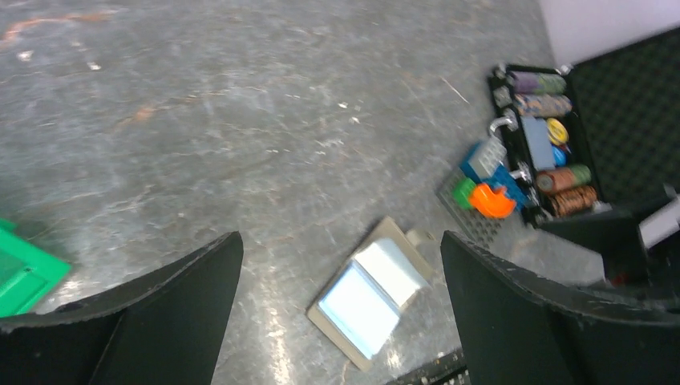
Q: Where along the depth axis is pixel column 159, row 346, counting from the camera?
A: Approximately 8.1 centimetres.
Q: What's the length of the vector from pixel column 184, row 312 to pixel column 604, row 53?
A: Approximately 86.1 centimetres.
Q: I'd like the distance from the camera to pixel column 200, row 53.
A: Approximately 37.0 centimetres.
Q: Range to pixel column 604, row 53?
A: Approximately 67.7 centimetres.
Q: Which one is less deep in the scene, pixel column 187, row 366 or pixel column 341, row 293?
A: Pixel column 187, row 366.
Q: Quick one: pixel column 442, row 207 nearer the lens than pixel column 184, row 312? Write 1 for yes and 0 for no.
A: 0
Q: What is the true 3D distance from pixel column 442, row 207 to pixel column 200, row 53?
A: Approximately 37.4 centimetres.
Q: Tell me the distance between pixel column 159, row 346 and pixel column 187, row 366.
A: Approximately 1.9 centimetres.
